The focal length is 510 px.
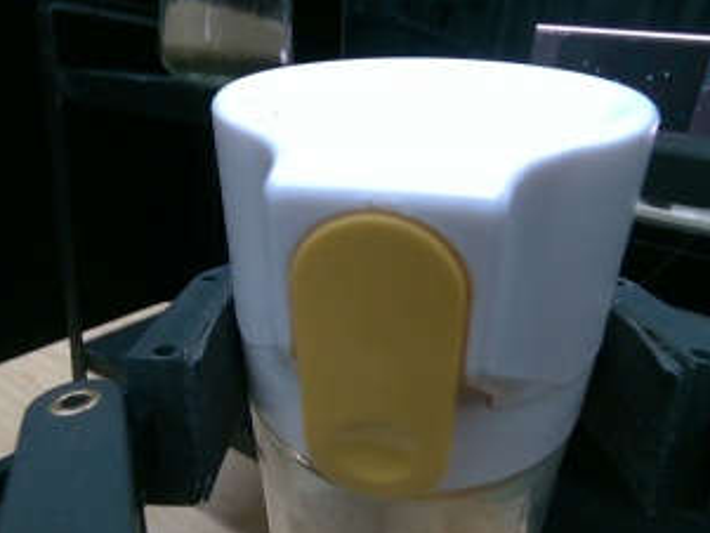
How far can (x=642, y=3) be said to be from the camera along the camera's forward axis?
1.590m

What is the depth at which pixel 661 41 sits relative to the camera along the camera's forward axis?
1456mm

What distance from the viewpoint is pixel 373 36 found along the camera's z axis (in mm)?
1435

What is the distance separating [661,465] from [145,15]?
139.3cm

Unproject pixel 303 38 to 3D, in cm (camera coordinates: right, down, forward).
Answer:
(-13.6, -60.4, 135.3)

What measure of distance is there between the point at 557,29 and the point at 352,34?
0.666m

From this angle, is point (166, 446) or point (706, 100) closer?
point (166, 446)

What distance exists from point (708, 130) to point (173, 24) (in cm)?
164.7

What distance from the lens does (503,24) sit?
1881mm

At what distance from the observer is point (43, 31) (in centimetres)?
25.0

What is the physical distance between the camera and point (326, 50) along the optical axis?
4.429 feet

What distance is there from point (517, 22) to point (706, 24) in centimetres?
60.0

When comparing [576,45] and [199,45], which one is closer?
[199,45]

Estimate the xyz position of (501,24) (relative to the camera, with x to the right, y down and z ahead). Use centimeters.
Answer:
(54.6, -90.1, 188.5)

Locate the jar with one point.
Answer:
(430, 272)

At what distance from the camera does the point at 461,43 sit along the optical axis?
1931mm

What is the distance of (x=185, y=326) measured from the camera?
0.073 metres

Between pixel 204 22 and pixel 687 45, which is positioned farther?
pixel 687 45
